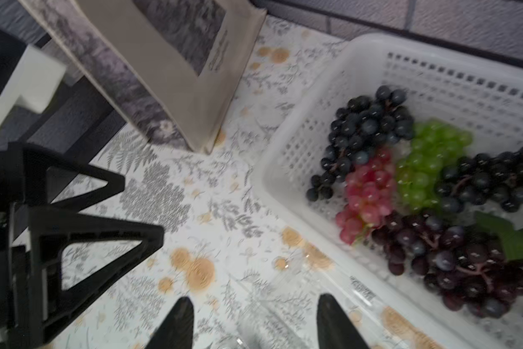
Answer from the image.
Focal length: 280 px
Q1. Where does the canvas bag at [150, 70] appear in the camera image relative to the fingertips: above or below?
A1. above

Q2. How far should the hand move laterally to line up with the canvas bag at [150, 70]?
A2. 0.145 metres to the left

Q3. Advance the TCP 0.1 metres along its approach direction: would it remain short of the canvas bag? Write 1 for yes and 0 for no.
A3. 1

